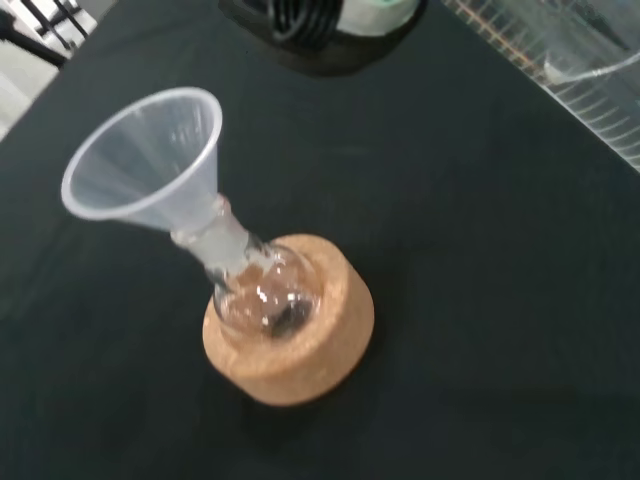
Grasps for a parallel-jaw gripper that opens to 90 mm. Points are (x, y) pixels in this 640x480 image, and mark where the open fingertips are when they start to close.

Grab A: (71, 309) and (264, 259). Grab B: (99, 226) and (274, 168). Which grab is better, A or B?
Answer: B

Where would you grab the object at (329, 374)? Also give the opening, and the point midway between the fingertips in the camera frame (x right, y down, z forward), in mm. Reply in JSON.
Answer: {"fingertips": [[96, 273], [265, 126]], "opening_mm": 85, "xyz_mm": [-53, -16, 235]}

